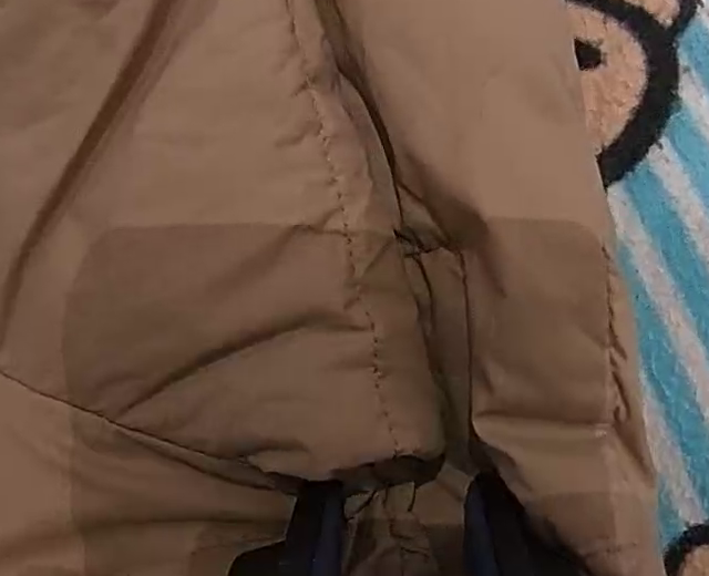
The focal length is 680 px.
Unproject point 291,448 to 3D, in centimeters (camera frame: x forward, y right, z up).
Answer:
(11.7, -1.1, -2.8)

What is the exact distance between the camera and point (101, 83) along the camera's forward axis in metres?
0.131

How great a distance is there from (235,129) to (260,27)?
0.072ft

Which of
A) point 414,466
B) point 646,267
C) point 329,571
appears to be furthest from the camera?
point 646,267

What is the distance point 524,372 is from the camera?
0.100 m

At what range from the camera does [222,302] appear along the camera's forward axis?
0.121 metres

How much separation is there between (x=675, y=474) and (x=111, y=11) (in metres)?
0.155

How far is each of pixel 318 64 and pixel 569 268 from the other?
0.200 feet

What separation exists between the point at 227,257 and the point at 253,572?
5.5 cm

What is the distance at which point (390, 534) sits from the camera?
0.387ft

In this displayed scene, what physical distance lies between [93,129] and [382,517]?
0.096 metres

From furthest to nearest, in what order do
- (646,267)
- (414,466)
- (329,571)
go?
(646,267)
(414,466)
(329,571)

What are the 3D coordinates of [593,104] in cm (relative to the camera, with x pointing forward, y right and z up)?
(15.0, 5.5, 4.4)

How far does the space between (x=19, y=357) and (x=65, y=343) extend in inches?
0.72

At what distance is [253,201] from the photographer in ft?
0.398

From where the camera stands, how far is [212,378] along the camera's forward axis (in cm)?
12.4

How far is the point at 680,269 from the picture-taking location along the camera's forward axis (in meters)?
0.136

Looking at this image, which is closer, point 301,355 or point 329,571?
point 329,571

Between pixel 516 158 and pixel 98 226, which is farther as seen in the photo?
pixel 98 226

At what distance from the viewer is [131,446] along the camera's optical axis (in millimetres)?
138

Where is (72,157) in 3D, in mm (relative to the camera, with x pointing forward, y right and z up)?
(132, -58, 27)

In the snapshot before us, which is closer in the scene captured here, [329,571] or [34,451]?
[329,571]

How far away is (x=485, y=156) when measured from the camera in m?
0.107
